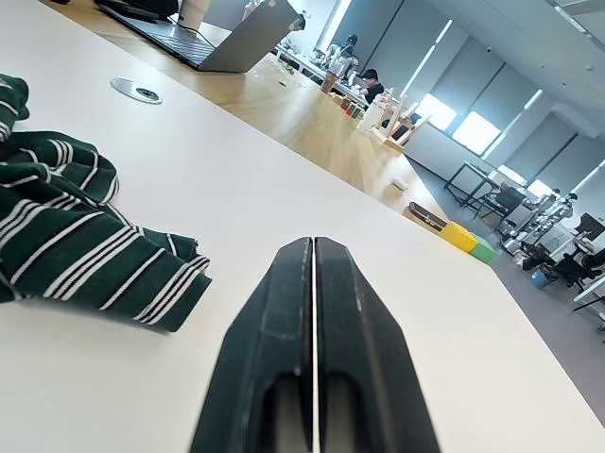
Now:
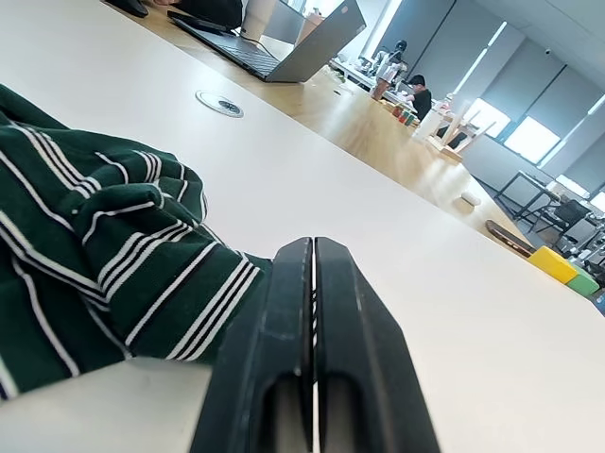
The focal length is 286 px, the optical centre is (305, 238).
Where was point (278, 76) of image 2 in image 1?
[212, 66]
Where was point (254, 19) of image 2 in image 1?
[192, 7]
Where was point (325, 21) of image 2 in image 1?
[254, 12]
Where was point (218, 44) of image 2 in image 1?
[148, 32]
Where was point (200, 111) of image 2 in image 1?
[113, 97]
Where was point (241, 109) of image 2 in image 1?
[160, 96]
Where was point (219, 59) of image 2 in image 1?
[148, 47]
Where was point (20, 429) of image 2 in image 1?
out of view
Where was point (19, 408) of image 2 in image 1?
out of view
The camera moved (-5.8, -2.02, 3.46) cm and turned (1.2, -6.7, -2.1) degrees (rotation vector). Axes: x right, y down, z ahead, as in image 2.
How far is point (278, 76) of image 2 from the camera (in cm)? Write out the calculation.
Same point in image 1: (212, 66)
Lens distortion: small
With the camera's turn undone = (212, 66) rotated by (-1.2, 6.7, 2.1) degrees = (255, 76)
Disparity in x = 255 − 278 = -23 px
Pixels from centre = 255 − 305 = -50 px
Depth = (focal length × move right − pixels from centre × move ahead) ÷ disparity = (286 × (-5.8) − (-50) × 3.46) ÷ (-23) = (-1658.8 − (-173)) ÷ (-23) = -1485.8 ÷ (-23) = 64.6 cm
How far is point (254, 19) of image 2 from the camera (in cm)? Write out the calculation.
Same point in image 1: (192, 7)
Lens distortion: small
With the camera's turn undone = (192, 7) rotated by (-1.2, 6.7, 2.1) degrees = (238, 22)
Disparity in x = 238 − 254 = -16 px
Pixels from centre = 238 − 305 = -67 px
Depth = (focal length × move right − pixels from centre × move ahead) ÷ disparity = (286 × (-5.8) − (-67) × 3.46) ÷ (-16) = (-1658.8 − (-231.82)) ÷ (-16) = -1426.98 ÷ (-16) = 89.2 cm
